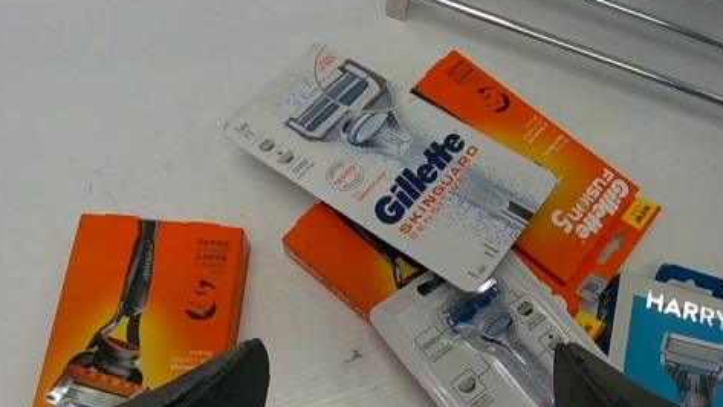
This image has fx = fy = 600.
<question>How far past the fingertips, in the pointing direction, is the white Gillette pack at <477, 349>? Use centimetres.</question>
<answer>Looks like 11.9 cm.</answer>
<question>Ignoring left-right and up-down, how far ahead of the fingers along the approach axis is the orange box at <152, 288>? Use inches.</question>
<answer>I'd say 5.6 in.</answer>
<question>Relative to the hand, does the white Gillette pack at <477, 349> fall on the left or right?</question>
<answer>Right, judging by the image.</answer>
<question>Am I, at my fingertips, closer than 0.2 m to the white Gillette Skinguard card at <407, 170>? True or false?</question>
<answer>false</answer>
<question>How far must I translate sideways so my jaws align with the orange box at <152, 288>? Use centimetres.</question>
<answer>Should be 16.6 cm to the left.</answer>
